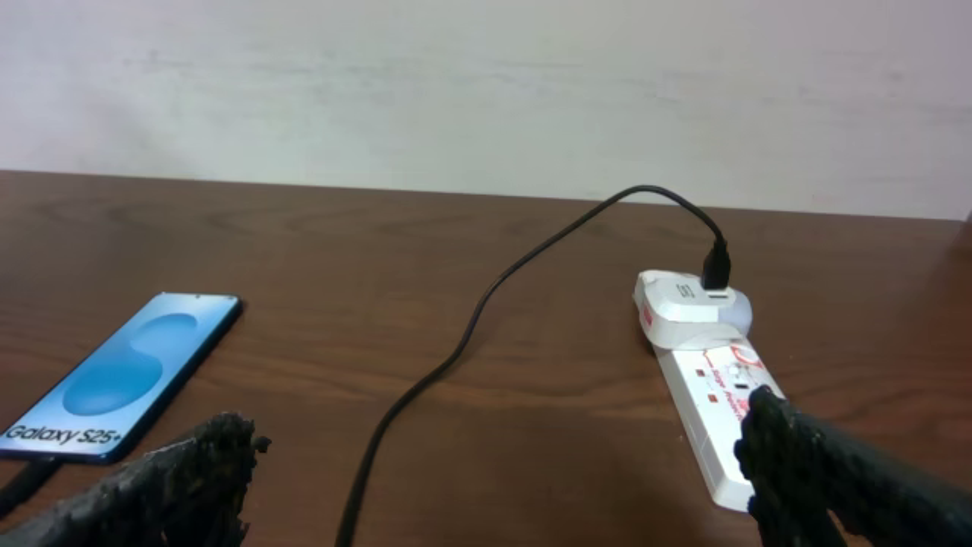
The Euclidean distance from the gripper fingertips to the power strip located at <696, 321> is 0.282 metres.
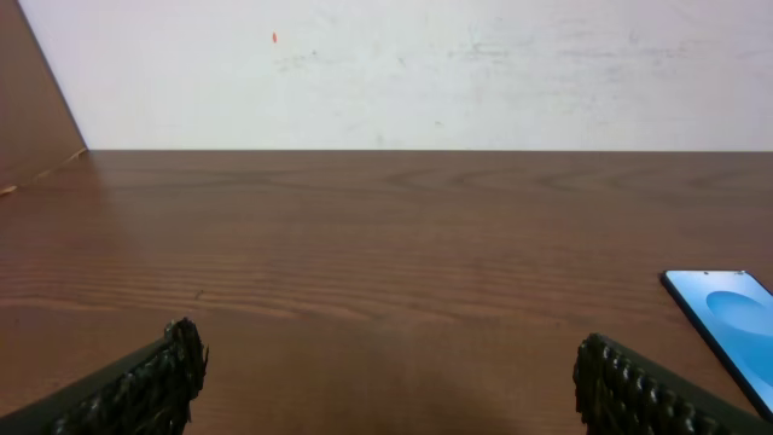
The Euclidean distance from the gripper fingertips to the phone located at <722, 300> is 0.352 metres.
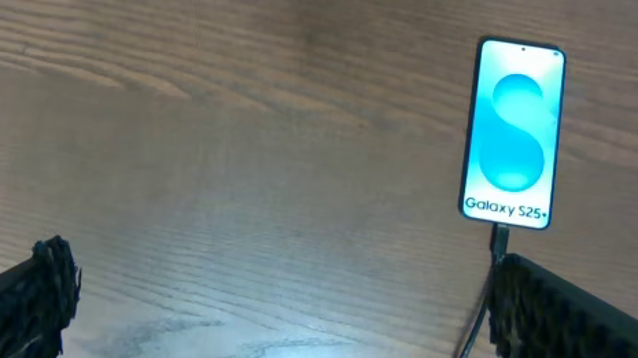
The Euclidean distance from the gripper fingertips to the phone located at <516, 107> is 0.351 metres.
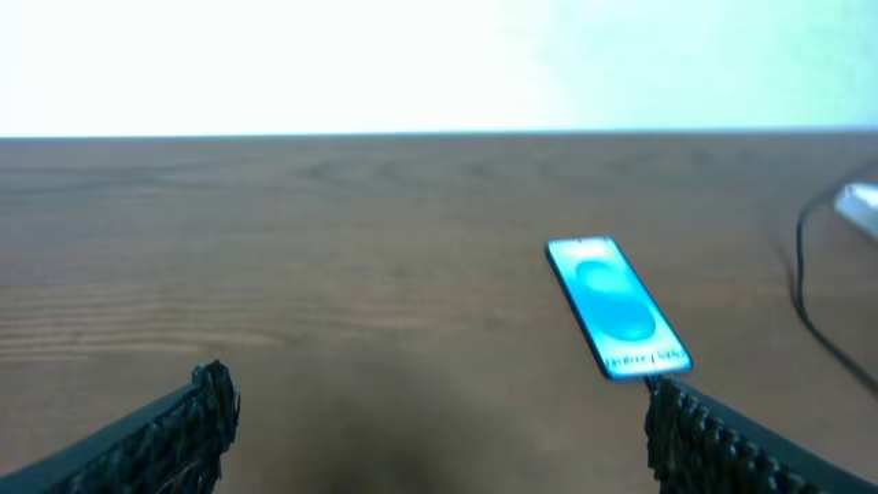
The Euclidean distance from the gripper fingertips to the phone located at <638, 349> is 0.310 metres.
